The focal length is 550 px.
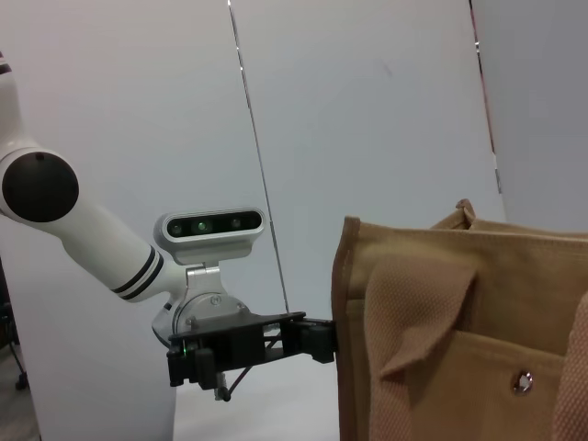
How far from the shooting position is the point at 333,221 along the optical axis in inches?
35.53

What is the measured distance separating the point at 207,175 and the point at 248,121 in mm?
105

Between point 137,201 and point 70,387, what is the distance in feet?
0.956

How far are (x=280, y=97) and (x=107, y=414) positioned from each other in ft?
1.801

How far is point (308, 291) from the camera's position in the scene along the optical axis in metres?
0.905

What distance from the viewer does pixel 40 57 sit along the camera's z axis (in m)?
0.799

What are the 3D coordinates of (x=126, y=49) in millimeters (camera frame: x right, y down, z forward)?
(-254, -253, 821)

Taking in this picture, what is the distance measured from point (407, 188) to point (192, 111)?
366 millimetres

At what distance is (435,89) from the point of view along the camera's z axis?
912mm

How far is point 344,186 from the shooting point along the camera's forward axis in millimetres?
900

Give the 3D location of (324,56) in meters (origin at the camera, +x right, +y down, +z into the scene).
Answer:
(0.038, -0.259, 0.875)

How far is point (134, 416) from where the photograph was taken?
0.851m

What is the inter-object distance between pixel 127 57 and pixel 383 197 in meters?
0.448

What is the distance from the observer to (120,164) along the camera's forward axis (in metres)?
0.831

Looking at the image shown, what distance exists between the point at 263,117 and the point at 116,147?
224 millimetres

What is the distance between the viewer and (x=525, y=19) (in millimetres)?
814

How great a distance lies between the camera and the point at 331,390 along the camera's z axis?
0.728 metres

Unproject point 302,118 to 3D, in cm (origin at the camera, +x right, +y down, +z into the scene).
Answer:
(0.4, -16.2, 87.7)
